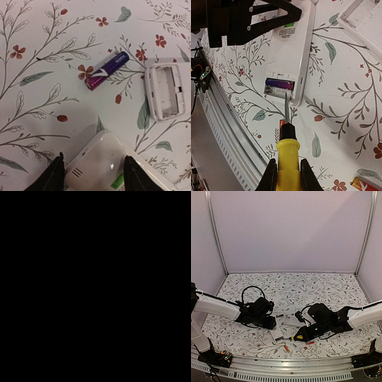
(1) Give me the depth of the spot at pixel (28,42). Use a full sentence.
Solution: The distance between the lens and the spot at pixel (28,42) is 0.102 meters.
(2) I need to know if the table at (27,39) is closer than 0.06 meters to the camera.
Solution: no
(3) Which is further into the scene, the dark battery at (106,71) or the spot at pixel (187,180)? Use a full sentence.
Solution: As for the dark battery at (106,71) and the spot at pixel (187,180), the farther away is the spot at pixel (187,180).
